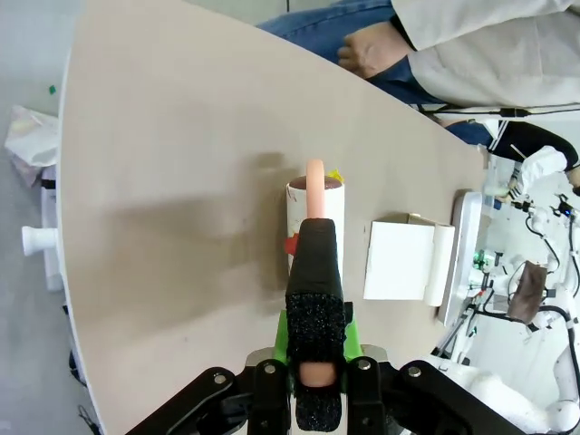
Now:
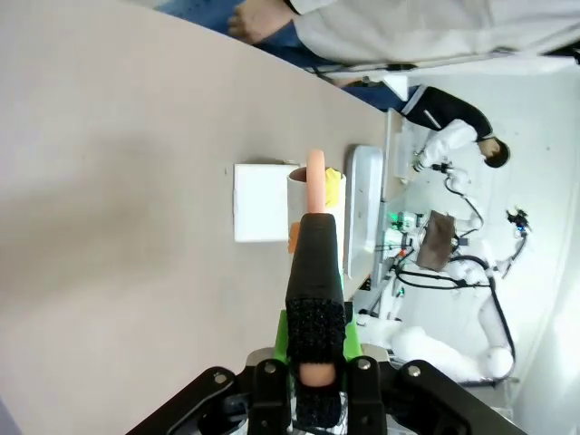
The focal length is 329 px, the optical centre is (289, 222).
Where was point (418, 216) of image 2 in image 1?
[497, 254]
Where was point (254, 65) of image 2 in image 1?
[392, 116]
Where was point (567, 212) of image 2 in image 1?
out of view
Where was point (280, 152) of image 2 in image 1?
[406, 206]
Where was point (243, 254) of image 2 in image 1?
[366, 309]
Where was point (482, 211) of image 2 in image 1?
[559, 253]
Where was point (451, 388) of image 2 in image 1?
on the gripper
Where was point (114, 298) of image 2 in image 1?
hidden
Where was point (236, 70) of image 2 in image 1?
[378, 121]
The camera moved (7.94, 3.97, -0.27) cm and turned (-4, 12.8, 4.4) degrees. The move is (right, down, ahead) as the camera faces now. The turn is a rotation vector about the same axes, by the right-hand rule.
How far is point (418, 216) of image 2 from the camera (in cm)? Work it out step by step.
Same point in image 1: (497, 254)
Lens distortion: too large to triangulate
Depth: about 299.6 cm
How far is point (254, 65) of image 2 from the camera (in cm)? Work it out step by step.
Same point in image 1: (392, 116)
Lens distortion: too large to triangulate
Depth: about 41.1 cm
